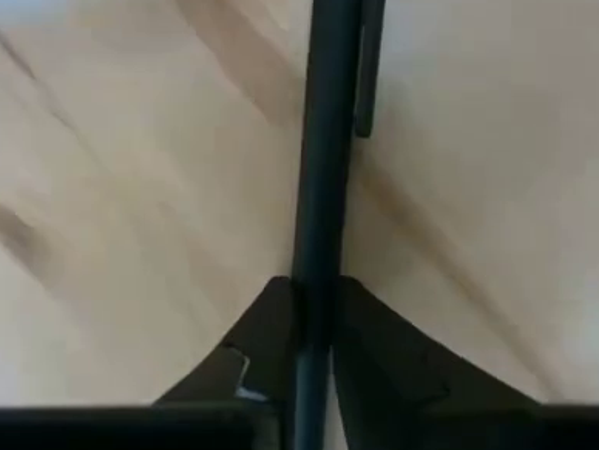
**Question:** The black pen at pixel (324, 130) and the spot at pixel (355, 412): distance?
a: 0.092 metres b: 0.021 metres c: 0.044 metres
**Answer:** c

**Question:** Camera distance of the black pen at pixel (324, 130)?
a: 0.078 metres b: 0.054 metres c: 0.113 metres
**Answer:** a

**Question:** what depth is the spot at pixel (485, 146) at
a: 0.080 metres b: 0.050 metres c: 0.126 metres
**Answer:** a

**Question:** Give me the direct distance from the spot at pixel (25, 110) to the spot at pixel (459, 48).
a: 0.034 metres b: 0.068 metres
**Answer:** b

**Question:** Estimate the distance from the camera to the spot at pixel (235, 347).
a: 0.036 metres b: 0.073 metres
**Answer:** b

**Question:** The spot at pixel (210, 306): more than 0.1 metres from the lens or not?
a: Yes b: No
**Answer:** b

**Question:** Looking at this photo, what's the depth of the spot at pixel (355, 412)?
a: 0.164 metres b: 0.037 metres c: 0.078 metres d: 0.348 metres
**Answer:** c

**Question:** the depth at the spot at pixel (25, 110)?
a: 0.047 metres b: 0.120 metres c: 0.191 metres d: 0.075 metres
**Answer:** d

